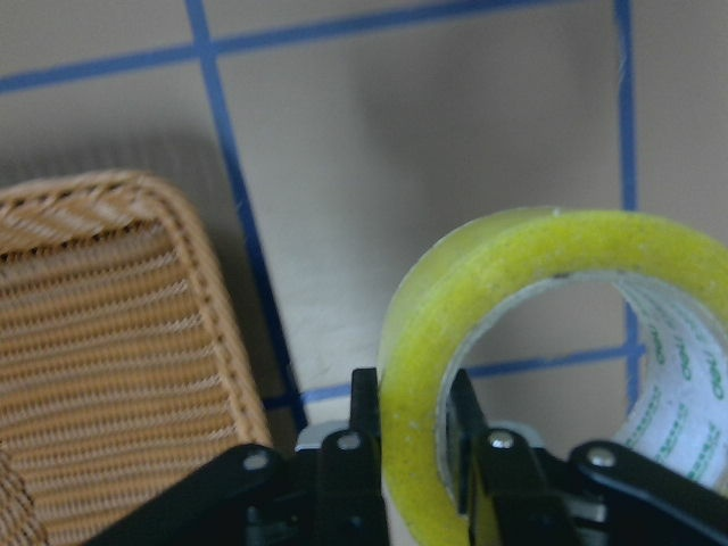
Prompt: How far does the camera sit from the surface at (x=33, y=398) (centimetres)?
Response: around 35.6 centimetres

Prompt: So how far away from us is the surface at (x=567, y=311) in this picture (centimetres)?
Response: around 36.5 centimetres

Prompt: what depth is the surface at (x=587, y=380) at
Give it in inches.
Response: around 15.1 inches

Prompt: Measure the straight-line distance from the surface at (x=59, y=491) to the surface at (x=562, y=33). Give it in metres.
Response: around 0.450 metres

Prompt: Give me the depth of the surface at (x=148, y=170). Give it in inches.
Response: around 13.0 inches

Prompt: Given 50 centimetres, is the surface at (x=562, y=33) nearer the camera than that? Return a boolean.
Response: true

